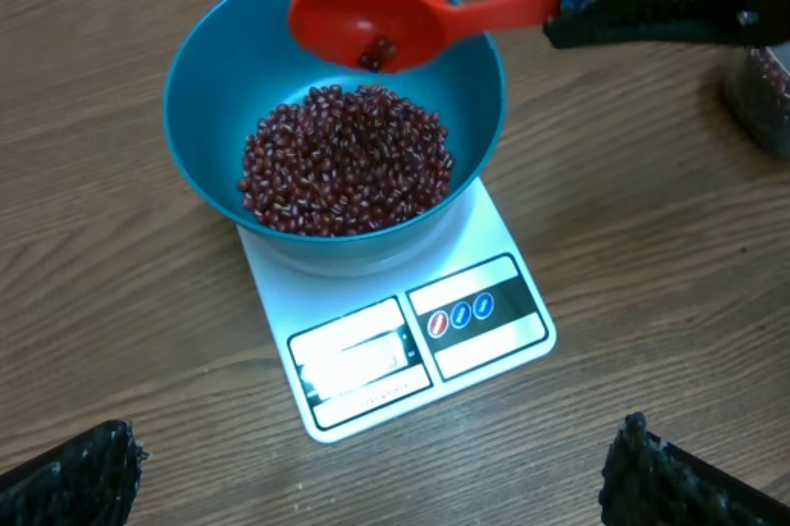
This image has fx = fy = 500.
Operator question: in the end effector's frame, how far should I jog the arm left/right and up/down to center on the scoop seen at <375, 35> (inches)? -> Left: 0.1 in / up: 2.8 in
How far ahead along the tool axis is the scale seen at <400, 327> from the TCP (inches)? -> 6.7 in
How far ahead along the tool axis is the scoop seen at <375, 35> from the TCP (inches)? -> 6.3 in
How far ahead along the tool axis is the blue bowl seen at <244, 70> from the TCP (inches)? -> 9.4 in
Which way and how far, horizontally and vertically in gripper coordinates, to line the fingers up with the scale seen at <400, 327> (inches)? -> Right: 0.5 in / down: 3.1 in
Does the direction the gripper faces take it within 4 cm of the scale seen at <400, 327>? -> No
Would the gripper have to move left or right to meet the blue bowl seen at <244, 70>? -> Left
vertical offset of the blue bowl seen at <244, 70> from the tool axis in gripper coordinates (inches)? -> Up: 2.1 in
